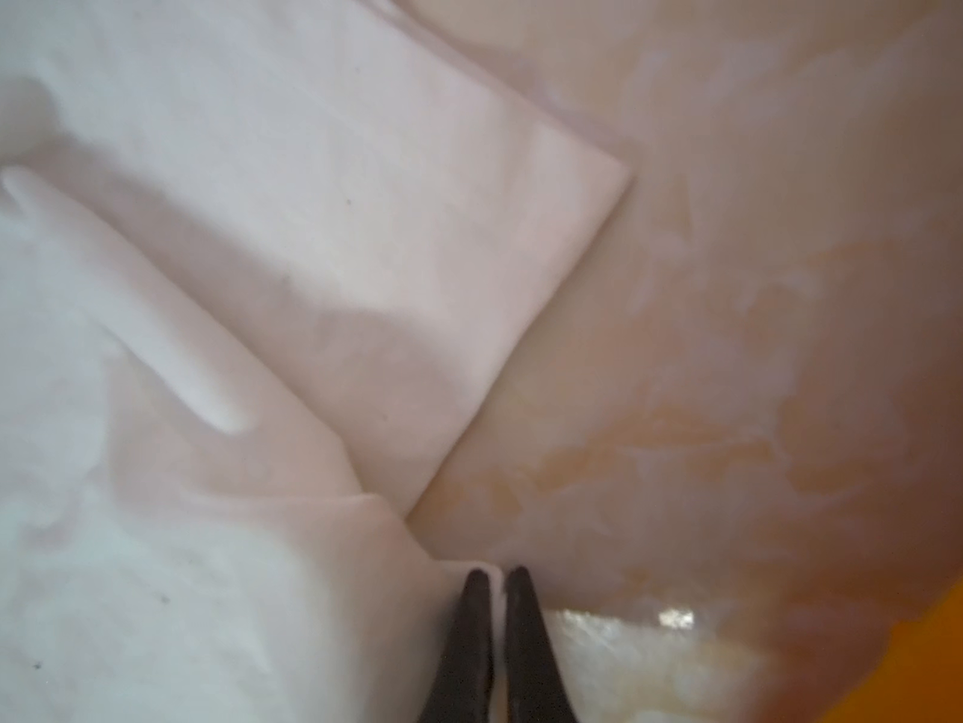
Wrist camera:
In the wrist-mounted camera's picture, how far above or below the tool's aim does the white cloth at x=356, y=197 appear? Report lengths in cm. 7.8 up
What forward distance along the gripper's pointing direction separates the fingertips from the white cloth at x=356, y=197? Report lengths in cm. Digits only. 2.9
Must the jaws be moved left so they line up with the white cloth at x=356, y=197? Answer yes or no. Yes
